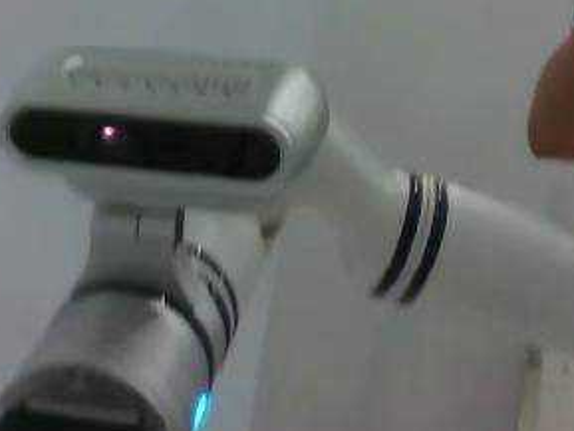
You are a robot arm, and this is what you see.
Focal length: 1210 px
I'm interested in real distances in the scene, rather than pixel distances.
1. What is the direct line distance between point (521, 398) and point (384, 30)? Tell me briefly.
I get 0.6 meters.
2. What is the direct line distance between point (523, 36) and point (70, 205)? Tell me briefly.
I get 1.3 meters.
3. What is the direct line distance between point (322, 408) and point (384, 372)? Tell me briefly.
I get 0.1 meters.
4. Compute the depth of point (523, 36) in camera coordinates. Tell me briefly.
Approximately 2.0 meters.
